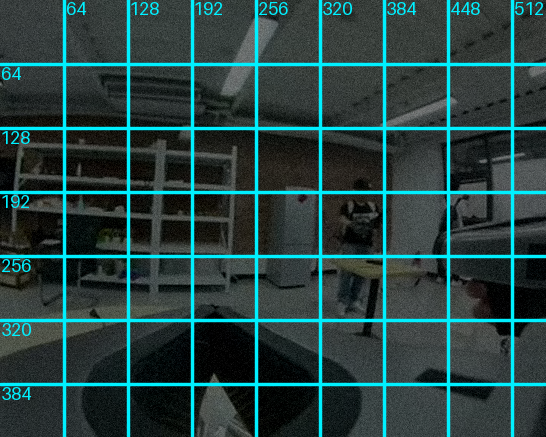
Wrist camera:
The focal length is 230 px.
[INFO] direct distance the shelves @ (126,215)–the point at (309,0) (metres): 2.77
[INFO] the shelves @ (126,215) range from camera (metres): 2.35
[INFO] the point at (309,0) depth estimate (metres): 1.20
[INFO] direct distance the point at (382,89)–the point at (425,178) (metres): 2.47
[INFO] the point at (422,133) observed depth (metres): 4.30
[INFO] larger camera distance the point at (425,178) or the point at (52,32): point at (425,178)
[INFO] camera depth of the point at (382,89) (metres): 2.84
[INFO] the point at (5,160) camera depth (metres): 1.66
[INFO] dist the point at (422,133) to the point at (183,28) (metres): 4.71
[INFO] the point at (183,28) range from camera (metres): 1.57
